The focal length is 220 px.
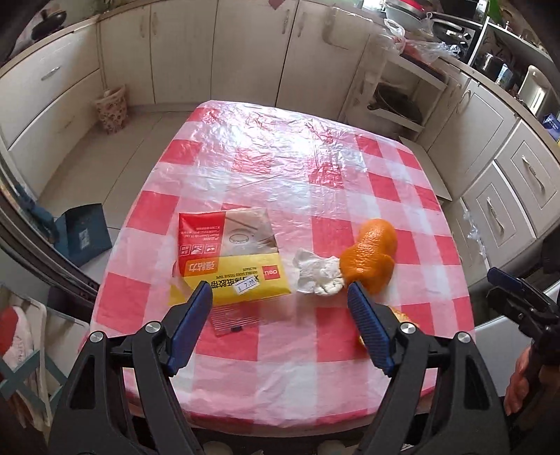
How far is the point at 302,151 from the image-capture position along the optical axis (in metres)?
0.333

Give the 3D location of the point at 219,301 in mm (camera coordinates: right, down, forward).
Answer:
(-52, 65, 178)

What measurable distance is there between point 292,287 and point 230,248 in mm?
72

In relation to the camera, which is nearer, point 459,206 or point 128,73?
point 459,206

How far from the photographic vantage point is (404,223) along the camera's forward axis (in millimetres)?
292

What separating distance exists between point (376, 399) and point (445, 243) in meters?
0.271

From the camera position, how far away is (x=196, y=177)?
0.264 meters

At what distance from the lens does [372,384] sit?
158 mm

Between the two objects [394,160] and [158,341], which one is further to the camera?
[394,160]

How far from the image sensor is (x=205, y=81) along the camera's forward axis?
0.921 m

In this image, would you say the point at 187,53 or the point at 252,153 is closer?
the point at 252,153

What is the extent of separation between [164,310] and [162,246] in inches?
2.73

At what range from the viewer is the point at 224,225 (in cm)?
22.1

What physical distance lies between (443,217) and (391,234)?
0.657 feet

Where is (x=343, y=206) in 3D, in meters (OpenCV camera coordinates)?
(0.088, -0.028, 0.284)

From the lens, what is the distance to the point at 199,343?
16.0 centimetres

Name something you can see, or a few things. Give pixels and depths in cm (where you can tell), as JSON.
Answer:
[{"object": "blue box", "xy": [86, 235]}, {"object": "large orange peel", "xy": [373, 259], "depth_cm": 20.3}, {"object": "crumpled white tissue", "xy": [317, 277], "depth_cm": 19.9}, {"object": "patterned basket", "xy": [112, 109], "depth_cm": 79.2}, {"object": "red-checked table", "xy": [280, 168], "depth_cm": 30.1}]

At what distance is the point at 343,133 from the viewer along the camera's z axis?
1.291ft
